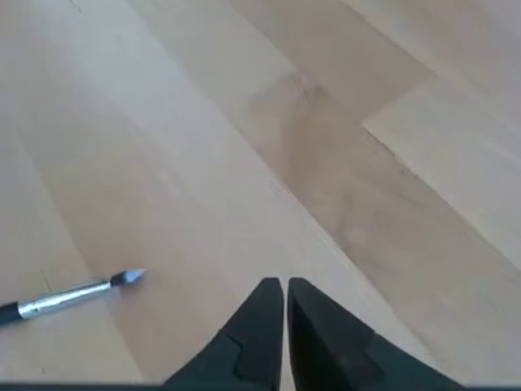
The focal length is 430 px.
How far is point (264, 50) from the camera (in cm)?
23.4
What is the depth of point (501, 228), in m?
0.172
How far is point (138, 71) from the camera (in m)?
0.241
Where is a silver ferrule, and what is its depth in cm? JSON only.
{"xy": [54, 302], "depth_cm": 18.6}
